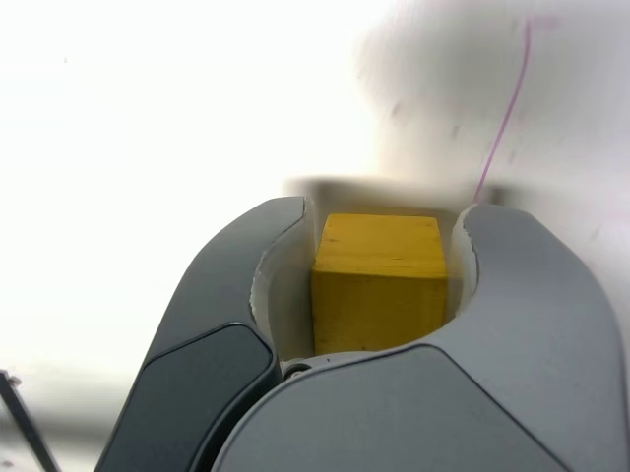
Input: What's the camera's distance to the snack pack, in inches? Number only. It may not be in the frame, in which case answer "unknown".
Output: unknown
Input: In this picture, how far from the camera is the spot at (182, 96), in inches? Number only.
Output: 5.9
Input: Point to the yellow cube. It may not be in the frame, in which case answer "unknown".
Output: (379, 280)
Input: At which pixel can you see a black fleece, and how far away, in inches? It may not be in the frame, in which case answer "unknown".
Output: unknown
